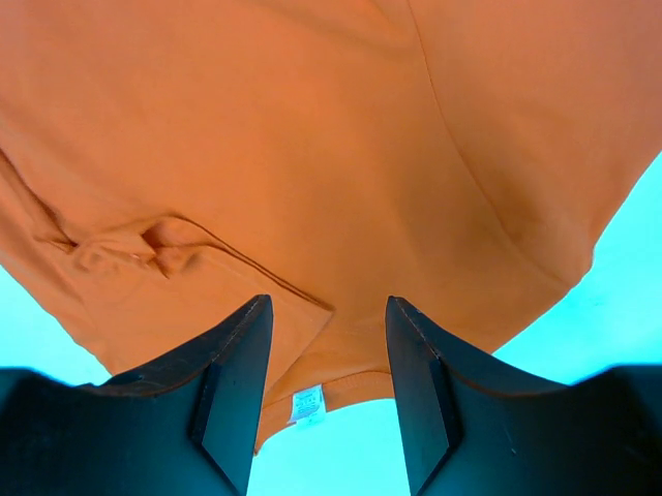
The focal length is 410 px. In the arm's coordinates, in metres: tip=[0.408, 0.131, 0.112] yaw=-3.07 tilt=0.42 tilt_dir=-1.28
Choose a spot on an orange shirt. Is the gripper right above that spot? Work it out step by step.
Orange shirt: pixel (332, 157)
Going straight down, the gripper lands at: (347, 204)
Offset right in the image ≈ -0.008 m
Offset up in the image ≈ 0.028 m
Image right, in the arm's axes = (cos(yaw), sin(yaw)) = (cos(-3.07), sin(-3.07)) = (-0.997, -0.072)
Image up, in the arm's axes = (-sin(yaw), cos(yaw)) = (0.072, -0.997)
Move = offset right * image right + offset up * image up = -0.008 * (-0.997, -0.072) + 0.028 * (0.072, -0.997) = (0.010, -0.027) m
Target = tip + move = (0.408, 0.131) + (0.010, -0.027) = (0.418, 0.104) m
Distance to move = sqrt(0.010^2 + (-0.027)^2) = 0.029 m
Lined up (within 0.02 m)? 0.029 >= 0.02, so no
